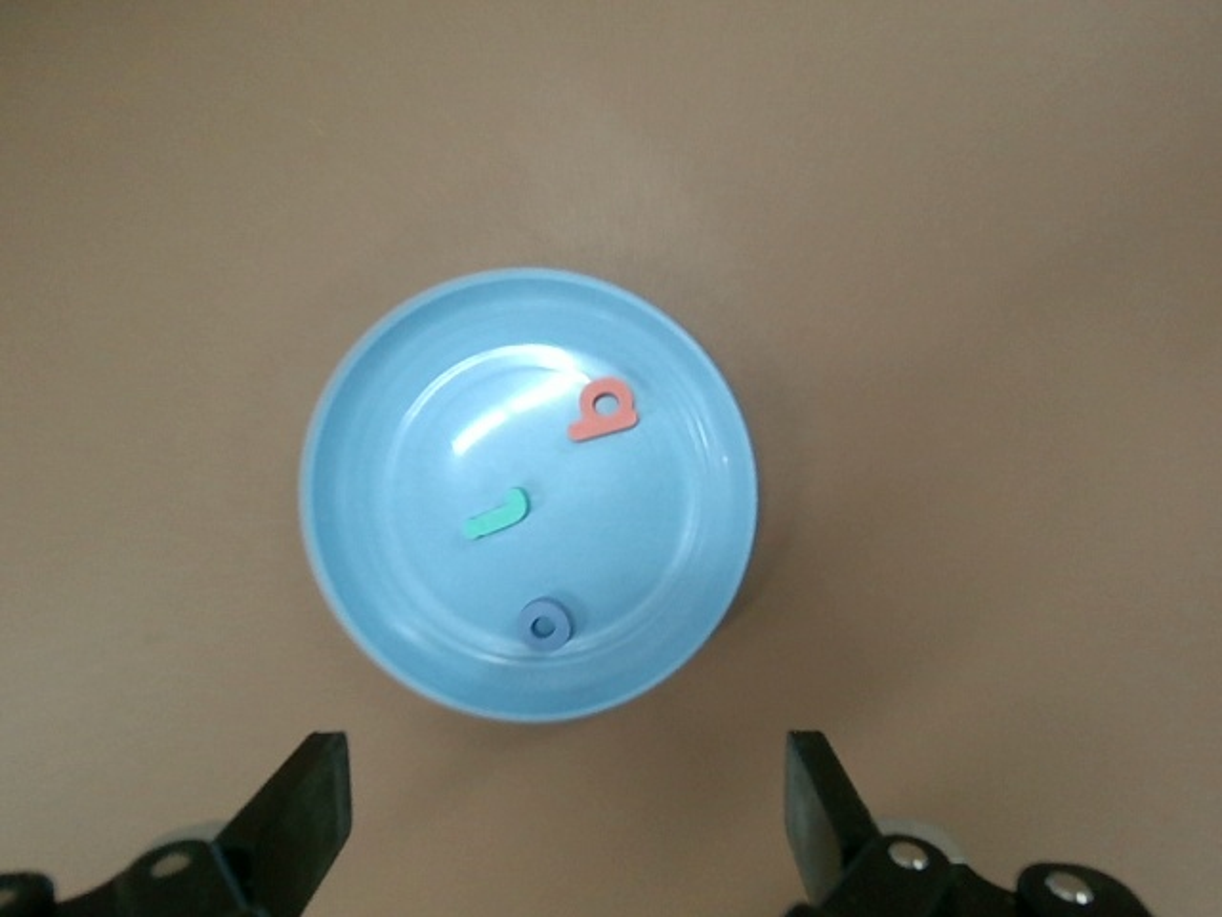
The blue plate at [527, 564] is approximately 0.20 m in width.
